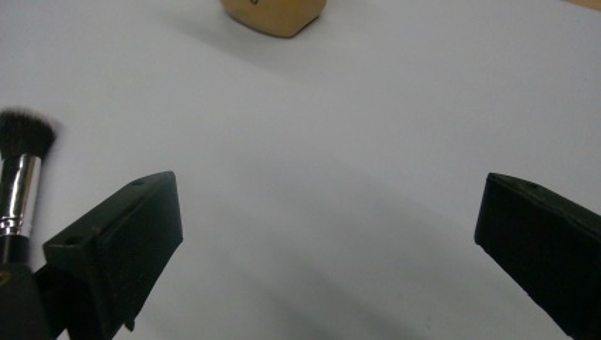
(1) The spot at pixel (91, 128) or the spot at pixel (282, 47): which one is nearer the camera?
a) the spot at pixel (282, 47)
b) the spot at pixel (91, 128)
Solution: b
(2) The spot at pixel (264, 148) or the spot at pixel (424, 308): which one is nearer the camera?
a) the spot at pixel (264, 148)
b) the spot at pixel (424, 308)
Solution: b
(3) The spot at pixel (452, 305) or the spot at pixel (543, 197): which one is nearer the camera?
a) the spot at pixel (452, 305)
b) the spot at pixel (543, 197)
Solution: b
